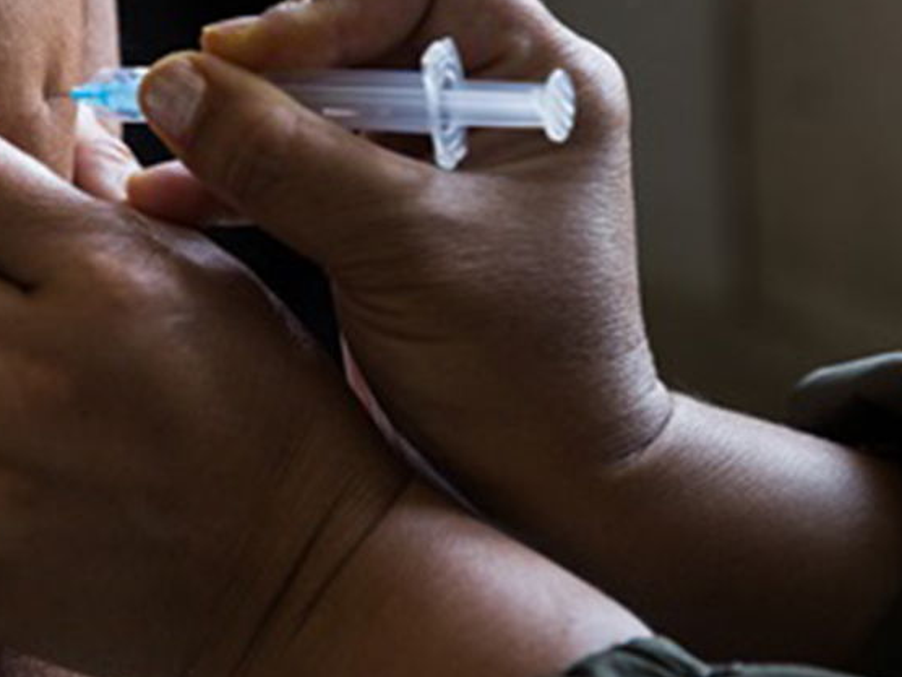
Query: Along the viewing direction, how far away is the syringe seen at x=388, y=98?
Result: Approx. 838mm
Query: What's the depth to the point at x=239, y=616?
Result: Approx. 837mm
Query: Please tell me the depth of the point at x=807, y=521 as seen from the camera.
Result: Approx. 903mm
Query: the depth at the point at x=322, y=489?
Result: Approx. 838mm
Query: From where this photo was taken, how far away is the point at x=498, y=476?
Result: Approx. 864mm
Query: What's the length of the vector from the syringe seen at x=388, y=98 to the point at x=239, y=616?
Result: Approx. 113mm
